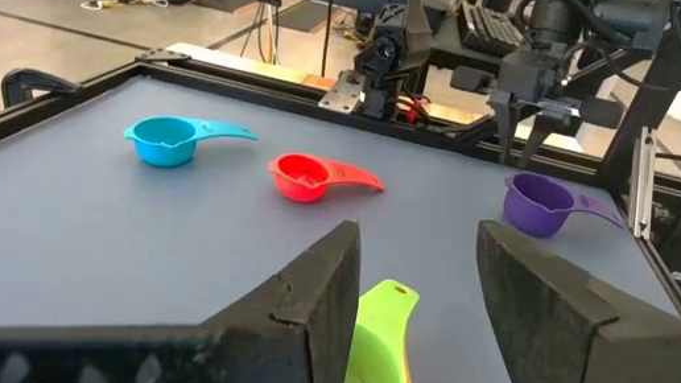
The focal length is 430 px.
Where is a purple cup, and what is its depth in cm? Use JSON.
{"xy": [525, 211], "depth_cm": 47.4}
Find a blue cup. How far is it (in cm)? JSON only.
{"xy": [164, 135], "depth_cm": 47.0}
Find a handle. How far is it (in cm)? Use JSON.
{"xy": [209, 128], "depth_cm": 48.2}
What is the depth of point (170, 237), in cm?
37.0
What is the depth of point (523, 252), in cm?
8.4
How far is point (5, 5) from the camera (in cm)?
299.3
